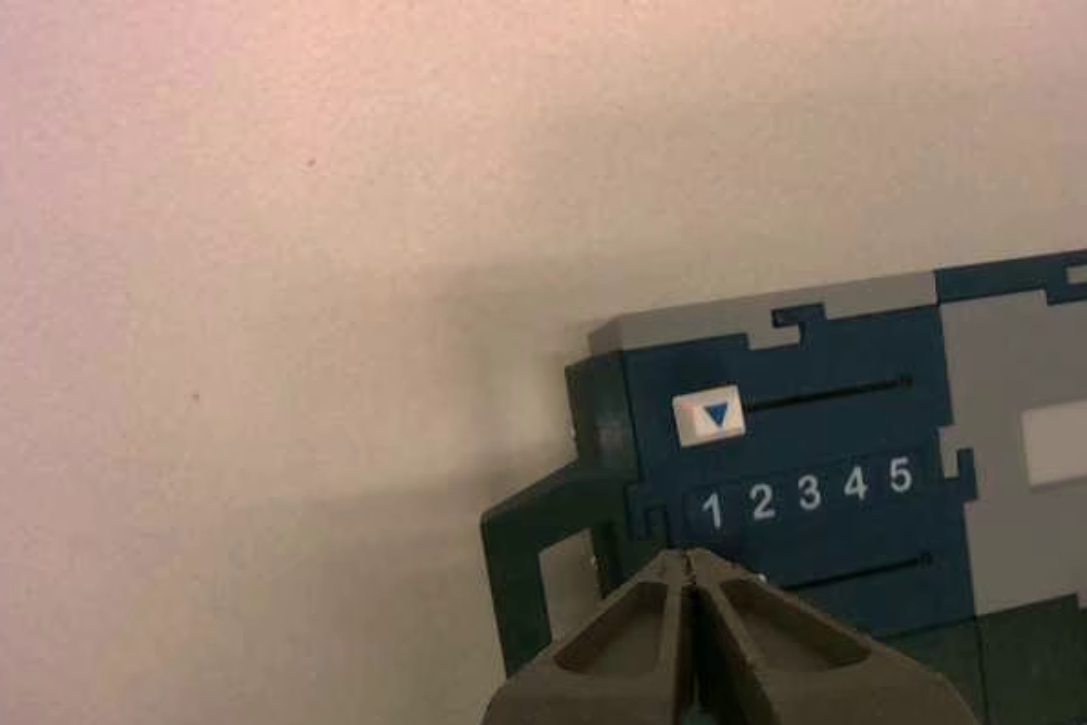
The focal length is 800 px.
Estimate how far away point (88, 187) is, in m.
0.28
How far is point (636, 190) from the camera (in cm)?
31.0
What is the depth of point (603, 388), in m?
0.23
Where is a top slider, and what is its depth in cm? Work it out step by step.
Location: (709, 417)
Opposite edges: (675, 423), (743, 409)
Size in pixels = sqrt((743 - 675)^2 + (423 - 409)^2) = 69 px
Actual size ≈ 2.0 cm
Distance = focal length * actual size / size in pixels = 800 * 2.0 / 69 = 23.2 cm
